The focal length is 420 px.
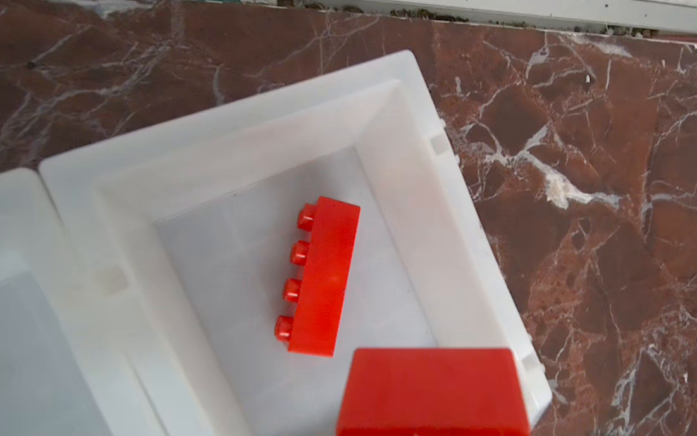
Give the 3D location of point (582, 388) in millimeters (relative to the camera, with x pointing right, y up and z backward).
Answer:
(151, -103, -247)

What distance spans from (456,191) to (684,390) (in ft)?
0.853

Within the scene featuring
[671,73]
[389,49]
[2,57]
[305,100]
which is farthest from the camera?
[671,73]

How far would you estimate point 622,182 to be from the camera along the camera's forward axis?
27.2cm

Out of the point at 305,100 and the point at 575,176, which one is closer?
the point at 305,100

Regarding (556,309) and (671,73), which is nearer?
(556,309)

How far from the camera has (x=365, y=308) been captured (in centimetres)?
22.0

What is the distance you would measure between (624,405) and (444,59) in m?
0.243

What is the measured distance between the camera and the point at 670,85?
0.292 m

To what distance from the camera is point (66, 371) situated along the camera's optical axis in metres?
0.195

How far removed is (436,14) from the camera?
28.3cm

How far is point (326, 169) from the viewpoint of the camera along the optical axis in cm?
22.6

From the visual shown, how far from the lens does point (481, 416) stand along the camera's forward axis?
66 mm

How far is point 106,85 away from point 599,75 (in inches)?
11.41

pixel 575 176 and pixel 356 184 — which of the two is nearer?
pixel 356 184

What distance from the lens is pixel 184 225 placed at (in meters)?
0.209

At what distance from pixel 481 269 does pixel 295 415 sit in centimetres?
11.3

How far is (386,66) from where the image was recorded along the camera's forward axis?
0.522 ft

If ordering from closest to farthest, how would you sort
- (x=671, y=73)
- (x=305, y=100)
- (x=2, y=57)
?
(x=305, y=100) < (x=2, y=57) < (x=671, y=73)

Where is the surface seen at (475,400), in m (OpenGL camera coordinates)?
(0.022, -0.029, -0.069)

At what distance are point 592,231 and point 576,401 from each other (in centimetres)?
10.5

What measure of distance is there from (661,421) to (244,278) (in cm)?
28.9

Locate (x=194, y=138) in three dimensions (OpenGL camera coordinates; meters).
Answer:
(-0.044, 0.022, -0.142)
